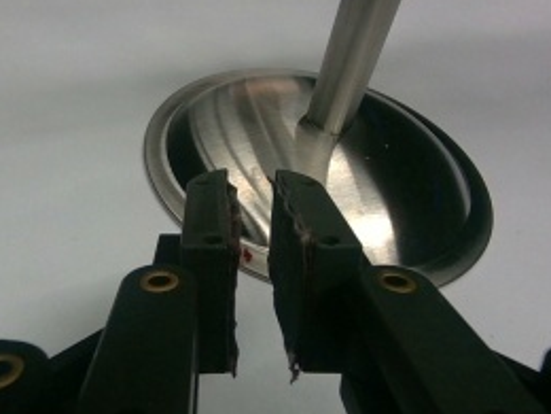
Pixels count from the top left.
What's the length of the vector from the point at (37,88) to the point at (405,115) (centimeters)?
Roughly 17.0 centimeters.
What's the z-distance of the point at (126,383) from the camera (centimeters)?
Roughly 4.8 centimeters.
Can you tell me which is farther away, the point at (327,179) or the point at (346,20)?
The point at (327,179).
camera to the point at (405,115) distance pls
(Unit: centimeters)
Roughly 21.8 centimeters.
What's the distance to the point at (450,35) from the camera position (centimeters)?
Roughly 34.2 centimeters.
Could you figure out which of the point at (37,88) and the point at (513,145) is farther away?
The point at (513,145).
